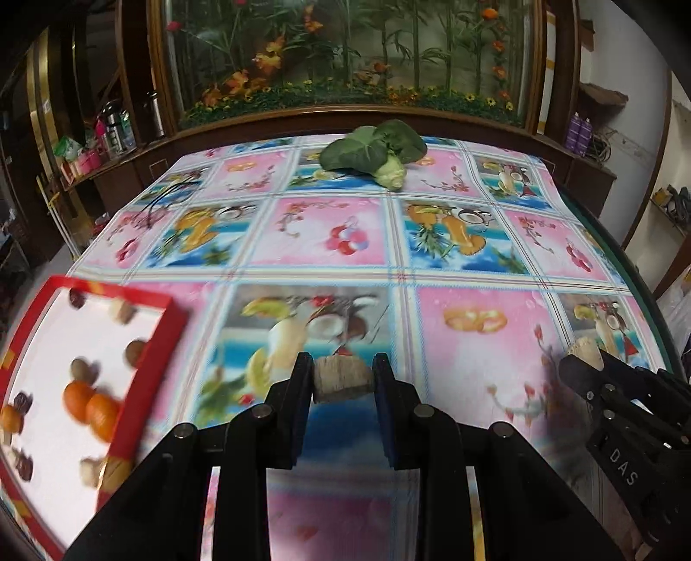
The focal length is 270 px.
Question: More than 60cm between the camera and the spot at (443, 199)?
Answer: No

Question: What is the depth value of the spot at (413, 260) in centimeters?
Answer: Around 22.4cm

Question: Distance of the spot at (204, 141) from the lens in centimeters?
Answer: Around 100.0cm

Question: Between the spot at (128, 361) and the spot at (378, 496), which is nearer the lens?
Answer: The spot at (378, 496)

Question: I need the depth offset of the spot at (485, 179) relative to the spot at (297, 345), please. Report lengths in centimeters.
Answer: Around 17.7cm

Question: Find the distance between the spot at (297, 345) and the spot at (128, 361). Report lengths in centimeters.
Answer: Around 12.7cm

